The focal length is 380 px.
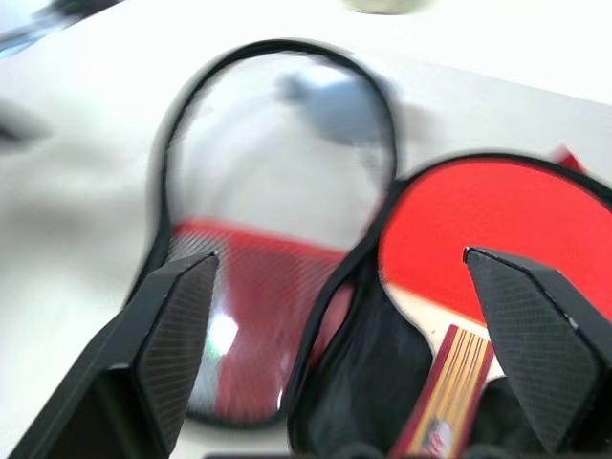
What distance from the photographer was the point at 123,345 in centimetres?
6.2

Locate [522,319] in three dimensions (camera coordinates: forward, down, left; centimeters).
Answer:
(7.8, 1.9, -4.7)

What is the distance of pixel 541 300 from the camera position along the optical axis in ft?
0.236

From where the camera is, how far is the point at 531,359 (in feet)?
0.246

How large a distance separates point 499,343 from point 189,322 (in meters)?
0.072

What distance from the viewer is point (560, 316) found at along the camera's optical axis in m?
0.067

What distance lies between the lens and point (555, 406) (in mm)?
68

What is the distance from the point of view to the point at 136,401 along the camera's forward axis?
6.2 cm

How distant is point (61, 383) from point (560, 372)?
85mm

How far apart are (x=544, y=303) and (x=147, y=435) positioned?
7.7 centimetres

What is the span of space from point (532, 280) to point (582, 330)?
14 mm

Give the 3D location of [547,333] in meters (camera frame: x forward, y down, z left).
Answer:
(0.070, 0.019, -0.047)

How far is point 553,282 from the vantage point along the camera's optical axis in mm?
74

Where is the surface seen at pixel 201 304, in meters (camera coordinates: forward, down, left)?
(0.091, 0.018, 0.024)

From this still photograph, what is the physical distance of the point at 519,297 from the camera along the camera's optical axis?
7.9cm

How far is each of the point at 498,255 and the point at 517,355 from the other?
0.023 metres

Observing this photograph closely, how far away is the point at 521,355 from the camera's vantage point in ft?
0.258
